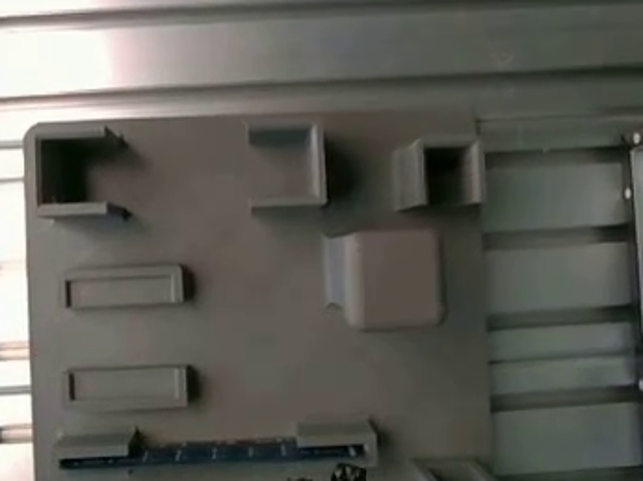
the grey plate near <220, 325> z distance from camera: 348 millimeters
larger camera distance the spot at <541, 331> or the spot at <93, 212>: The spot at <541, 331>
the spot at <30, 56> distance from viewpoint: 347 millimeters
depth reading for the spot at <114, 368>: 335 millimeters
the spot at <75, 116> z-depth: 350 millimeters
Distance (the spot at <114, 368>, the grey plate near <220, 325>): 53 millimeters
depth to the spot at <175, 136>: 346 millimeters
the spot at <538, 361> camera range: 369 millimeters
